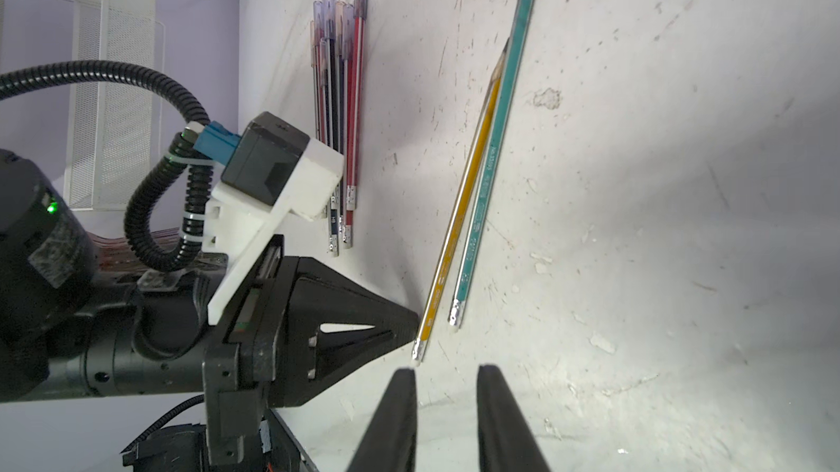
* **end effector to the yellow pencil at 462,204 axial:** 112 millimeters
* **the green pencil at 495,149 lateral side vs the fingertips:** right
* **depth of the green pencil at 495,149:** 180 millimeters
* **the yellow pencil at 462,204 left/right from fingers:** right: 10 millimeters
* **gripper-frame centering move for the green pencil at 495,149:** right: 26 millimeters, up: 22 millimeters
